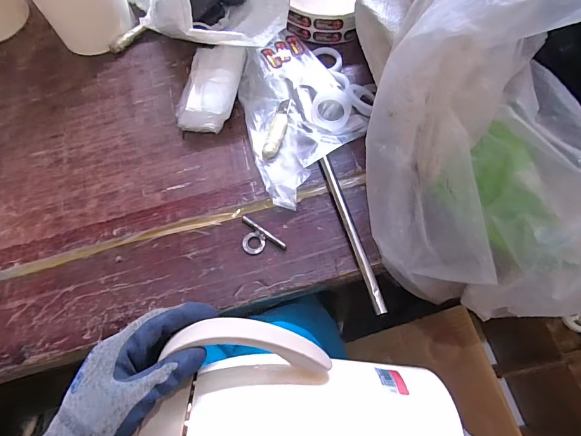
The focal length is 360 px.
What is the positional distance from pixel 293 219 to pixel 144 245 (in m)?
0.209

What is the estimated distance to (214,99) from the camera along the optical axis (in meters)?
0.549

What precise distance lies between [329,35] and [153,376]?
1.876 feet

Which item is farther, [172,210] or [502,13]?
[172,210]

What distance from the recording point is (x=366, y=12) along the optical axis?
0.458m

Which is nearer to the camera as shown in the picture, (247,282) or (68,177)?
(247,282)

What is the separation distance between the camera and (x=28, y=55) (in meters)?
0.657

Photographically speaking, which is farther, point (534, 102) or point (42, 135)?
point (42, 135)

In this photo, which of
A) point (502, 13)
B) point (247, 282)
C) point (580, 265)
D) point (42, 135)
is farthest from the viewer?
point (42, 135)

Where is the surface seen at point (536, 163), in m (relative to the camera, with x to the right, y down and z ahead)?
(0.238, -0.053, 0.352)

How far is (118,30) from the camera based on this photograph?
65.0cm

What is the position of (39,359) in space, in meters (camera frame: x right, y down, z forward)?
(-0.309, 0.174, 0.447)

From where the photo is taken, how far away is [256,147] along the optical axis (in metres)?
0.541

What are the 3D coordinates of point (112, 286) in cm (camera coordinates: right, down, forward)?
(-23.3, 9.0, 47.8)

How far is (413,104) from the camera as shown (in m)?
0.364

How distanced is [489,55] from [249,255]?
1.145 ft

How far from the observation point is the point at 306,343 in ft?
1.101

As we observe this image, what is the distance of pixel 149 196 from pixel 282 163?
19.8cm

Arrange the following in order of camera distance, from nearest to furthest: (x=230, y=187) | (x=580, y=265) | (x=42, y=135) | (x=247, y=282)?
(x=580, y=265) < (x=247, y=282) < (x=230, y=187) < (x=42, y=135)

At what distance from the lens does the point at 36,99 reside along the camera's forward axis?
2.005ft

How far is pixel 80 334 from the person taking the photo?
0.456 m

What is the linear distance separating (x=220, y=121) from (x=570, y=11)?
425 millimetres

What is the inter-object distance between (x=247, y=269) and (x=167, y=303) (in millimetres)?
111
